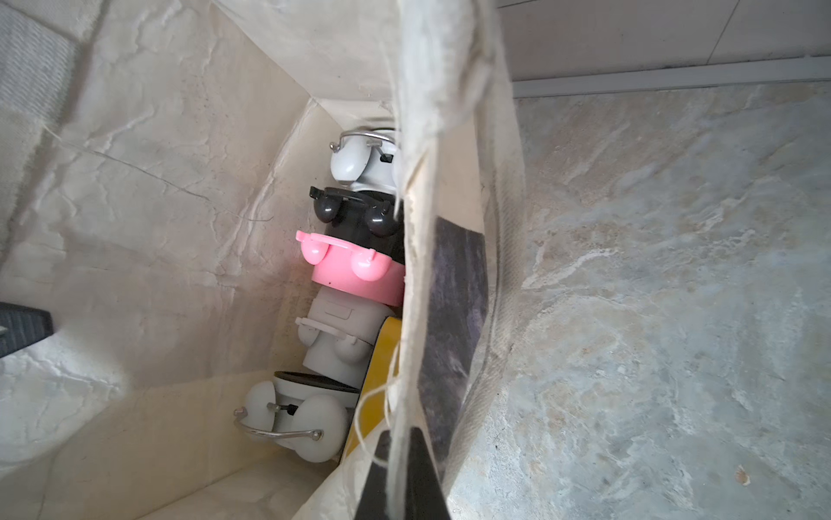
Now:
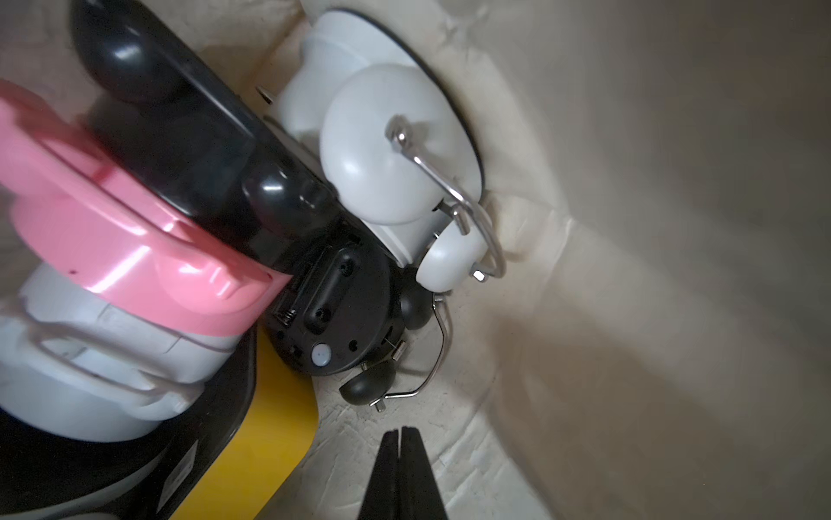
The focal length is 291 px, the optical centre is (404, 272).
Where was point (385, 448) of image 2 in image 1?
on the gripper
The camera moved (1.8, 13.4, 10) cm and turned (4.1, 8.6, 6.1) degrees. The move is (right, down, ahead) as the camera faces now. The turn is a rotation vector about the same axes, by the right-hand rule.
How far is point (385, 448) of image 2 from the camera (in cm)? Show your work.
Same point in image 1: it moves with the camera, so can't triangulate
Depth ≈ 8.1 cm
